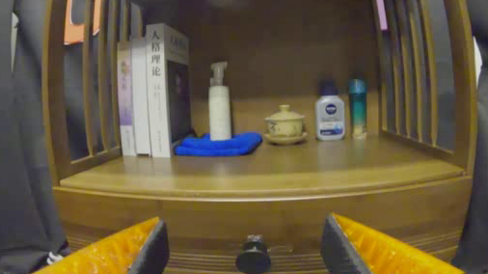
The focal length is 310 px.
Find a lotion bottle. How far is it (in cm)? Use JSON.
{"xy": [221, 97], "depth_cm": 63.7}
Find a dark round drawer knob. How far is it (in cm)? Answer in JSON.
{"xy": [255, 257], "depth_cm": 26.9}
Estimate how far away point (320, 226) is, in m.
0.31
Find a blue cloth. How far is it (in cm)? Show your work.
Pixel: (195, 146)
Opposite edges: (174, 149), (260, 142)
Size in pixels = √((260 − 174)² + (149 − 142)²) = 86 px
True size ≈ 15.5 cm
Depth = focal length × true size / size in pixels = 310 × 15.5 / 86 = 55.9 cm
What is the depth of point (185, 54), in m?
0.65
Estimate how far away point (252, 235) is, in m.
0.31
